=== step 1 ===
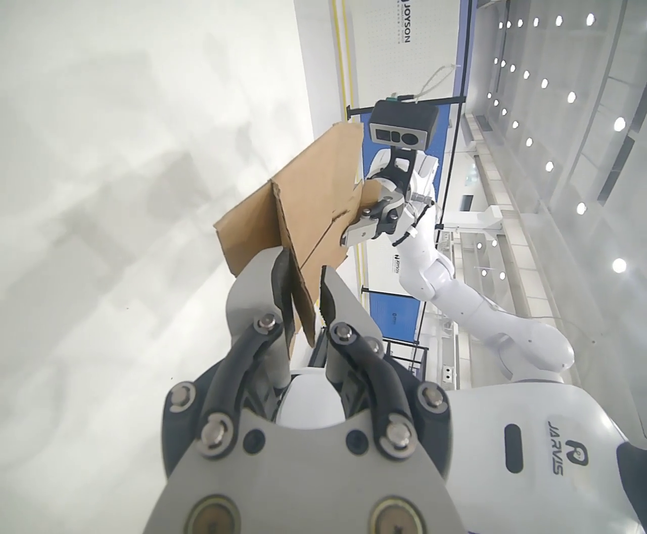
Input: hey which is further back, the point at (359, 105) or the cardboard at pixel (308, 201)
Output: It would be the point at (359, 105).
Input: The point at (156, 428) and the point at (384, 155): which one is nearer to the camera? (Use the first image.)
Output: the point at (156, 428)
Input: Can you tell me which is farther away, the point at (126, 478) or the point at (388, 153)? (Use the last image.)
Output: My answer is the point at (388, 153).
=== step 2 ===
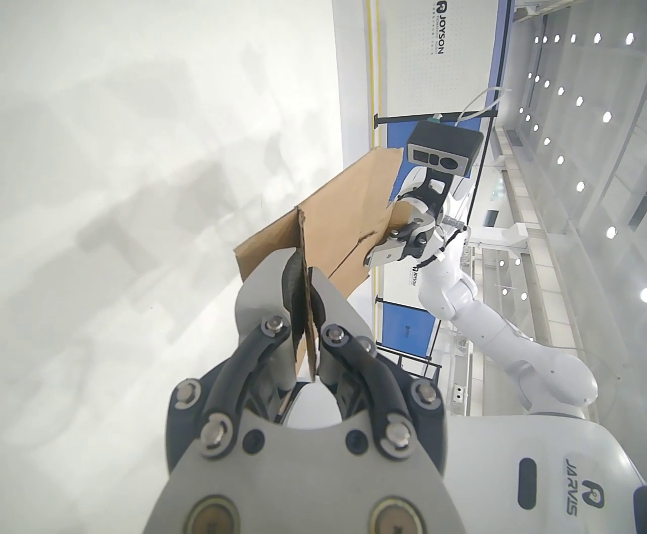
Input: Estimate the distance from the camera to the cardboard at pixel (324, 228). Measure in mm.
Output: The depth is 156 mm.
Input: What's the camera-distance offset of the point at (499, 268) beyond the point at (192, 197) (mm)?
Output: Around 5149 mm deeper.
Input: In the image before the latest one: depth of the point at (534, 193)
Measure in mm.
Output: I'd estimate 4719 mm.
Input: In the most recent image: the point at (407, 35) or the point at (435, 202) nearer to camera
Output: The closer one is the point at (435, 202).
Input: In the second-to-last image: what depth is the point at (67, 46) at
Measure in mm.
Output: The point at (67, 46) sits about 156 mm away.
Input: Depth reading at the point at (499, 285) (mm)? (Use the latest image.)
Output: Roughly 5305 mm.
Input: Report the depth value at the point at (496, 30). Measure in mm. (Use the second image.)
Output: The camera is 1792 mm from the point at (496, 30).
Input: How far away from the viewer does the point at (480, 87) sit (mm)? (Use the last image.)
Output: Depth: 2081 mm.
